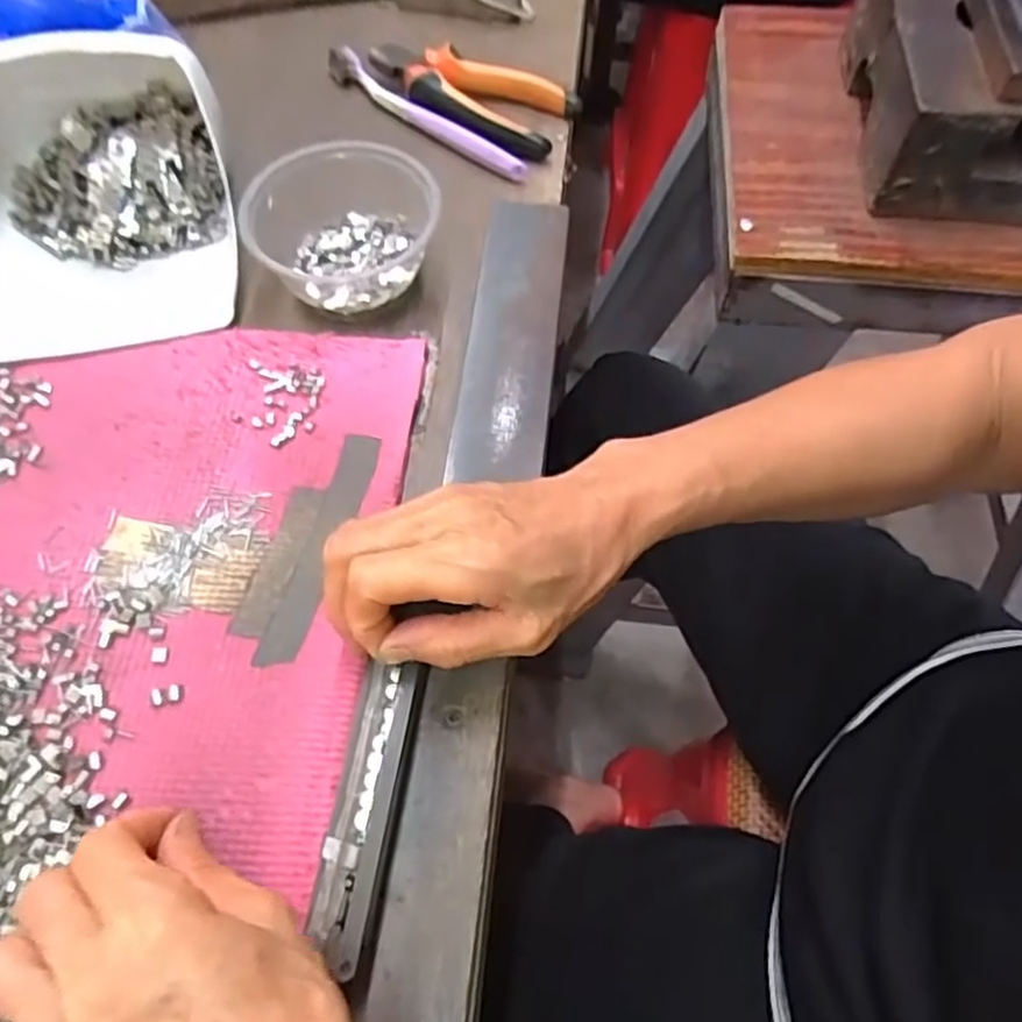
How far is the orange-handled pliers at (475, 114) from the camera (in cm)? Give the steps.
Opposite edges: (368, 49), (552, 149)
Actual size across the view ≈ 14.4 cm
Apparent size = √((552 − 368)² + (149 − 49)²) = 209 px
Focal length ≈ 770 px
Distance from the camera = focal length × actual size / apparent size = 770 × 14.4 / 209 = 53.1 cm
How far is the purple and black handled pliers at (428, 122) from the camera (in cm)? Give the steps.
Opposite edges: (328, 55), (521, 183)
Actual size across the view ≈ 15.8 cm
Apparent size = √((521 − 328)² + (183 − 55)²) = 232 px
Distance from the camera = focal length × actual size / apparent size = 770 × 15.8 / 232 = 52.4 cm
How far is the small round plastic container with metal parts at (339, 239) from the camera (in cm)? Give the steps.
Opposite edges: (238, 225), (437, 225)
Actual size across the view ≈ 11.5 cm
Apparent size = 437 − 238 = 199 px
Distance from the camera = focal length × actual size / apparent size = 770 × 11.5 / 199 = 44.5 cm
